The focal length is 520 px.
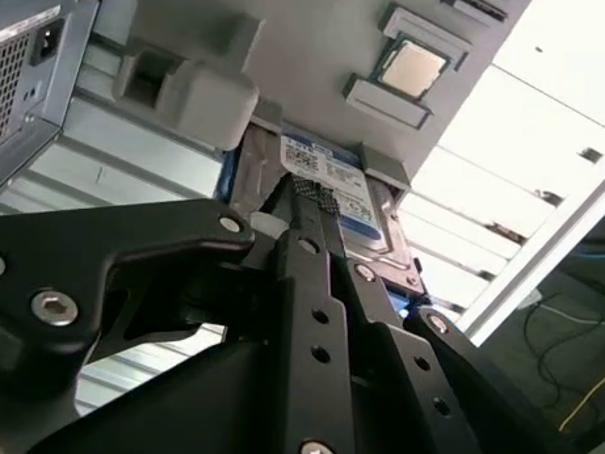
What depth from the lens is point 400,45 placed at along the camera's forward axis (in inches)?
12.81

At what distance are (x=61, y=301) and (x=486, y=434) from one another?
8.0 centimetres

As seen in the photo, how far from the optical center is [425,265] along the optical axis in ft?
1.43

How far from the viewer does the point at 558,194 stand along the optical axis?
1.326 feet

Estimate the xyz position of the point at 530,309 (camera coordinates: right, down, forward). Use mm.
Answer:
(653, 236, 1527)

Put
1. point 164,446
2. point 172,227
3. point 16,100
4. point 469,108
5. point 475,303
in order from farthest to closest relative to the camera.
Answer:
point 475,303 → point 469,108 → point 16,100 → point 172,227 → point 164,446

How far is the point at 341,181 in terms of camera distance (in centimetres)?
31.5

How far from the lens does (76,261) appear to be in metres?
0.08

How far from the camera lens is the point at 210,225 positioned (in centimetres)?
10.8

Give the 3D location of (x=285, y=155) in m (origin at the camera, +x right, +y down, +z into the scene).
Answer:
(-0.010, -0.042, 0.307)

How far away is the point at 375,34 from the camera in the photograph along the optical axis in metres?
0.33

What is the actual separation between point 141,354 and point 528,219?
14.14 inches

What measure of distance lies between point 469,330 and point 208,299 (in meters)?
0.41

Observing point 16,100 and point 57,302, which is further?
point 16,100

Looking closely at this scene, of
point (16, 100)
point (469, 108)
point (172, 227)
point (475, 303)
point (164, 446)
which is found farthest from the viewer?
point (475, 303)

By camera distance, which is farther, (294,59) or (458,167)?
(458,167)

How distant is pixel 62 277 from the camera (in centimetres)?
7.5

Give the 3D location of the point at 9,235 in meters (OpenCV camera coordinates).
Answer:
(-0.045, 0.001, 0.077)

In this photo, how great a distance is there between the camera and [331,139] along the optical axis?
367 millimetres

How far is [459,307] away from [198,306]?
1.288ft

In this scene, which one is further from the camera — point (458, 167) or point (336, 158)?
point (458, 167)

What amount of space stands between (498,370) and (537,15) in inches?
11.77

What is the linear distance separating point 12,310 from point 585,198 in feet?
1.40
